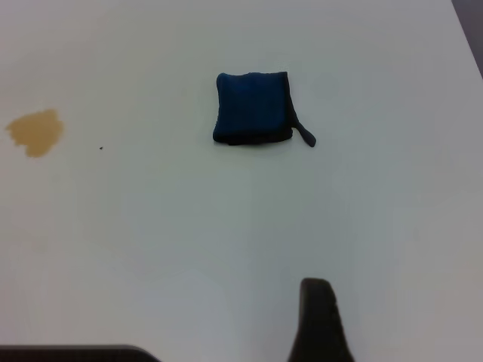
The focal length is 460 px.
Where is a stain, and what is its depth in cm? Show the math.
Position in the image: (34, 132)
Edges: (16, 144), (59, 120)
Apparent span = √((59 − 16)² + (144 − 120)²) = 49 px
Real span ≈ 6.2 cm
Depth = focal length × real span / apparent span = 460 × 6.2 / 49 = 58.2 cm
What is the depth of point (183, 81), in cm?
64.6
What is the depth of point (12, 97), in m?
0.633
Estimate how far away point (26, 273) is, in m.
0.499
